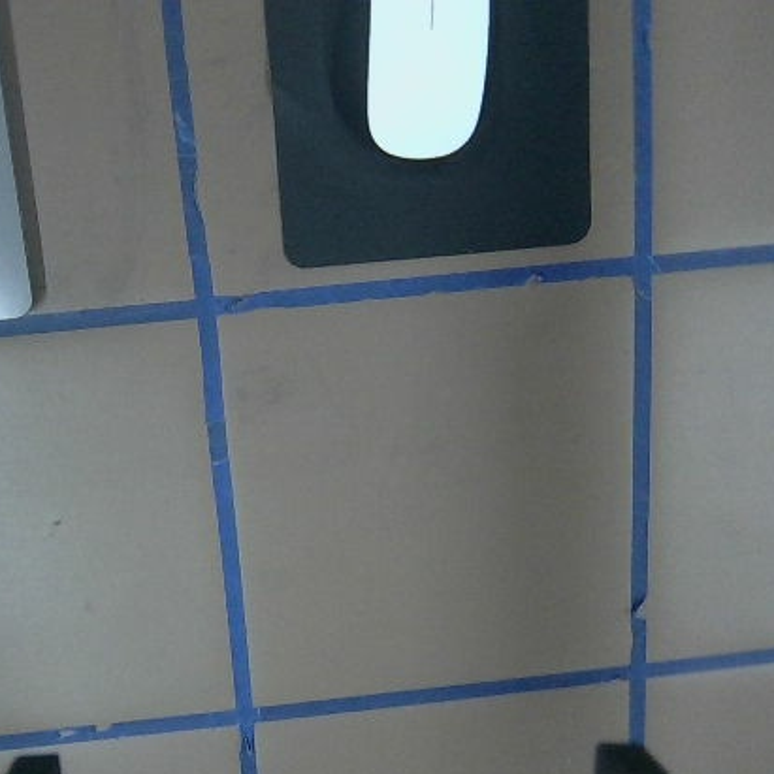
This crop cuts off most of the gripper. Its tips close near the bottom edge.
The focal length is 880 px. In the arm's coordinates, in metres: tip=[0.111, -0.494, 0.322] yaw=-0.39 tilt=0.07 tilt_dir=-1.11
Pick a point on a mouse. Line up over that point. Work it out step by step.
Mouse: pixel (428, 46)
Going straight down, the gripper lands at: (249, 463)
Gap right in the image ~ 0.090 m
Gap up in the image ~ 0.207 m
Image right, in the arm's axes = (cos(yaw), sin(yaw)) = (cos(-0.39), sin(-0.39)) = (0.925, -0.380)
Image up, in the arm's axes = (-sin(yaw), cos(yaw)) = (0.380, 0.925)
Move = gap right * image right + gap up * image up = 0.090 * (0.925, -0.380) + 0.207 * (0.380, 0.925) = (0.162, 0.157) m
Target = tip + move = (0.111, -0.494) + (0.162, 0.157) = (0.273, -0.337) m
Length of the move = sqrt(0.162**2 + 0.157**2) = 0.226 m
Lined up before the move (within 0.02 m)? 0.226 >= 0.02, so no
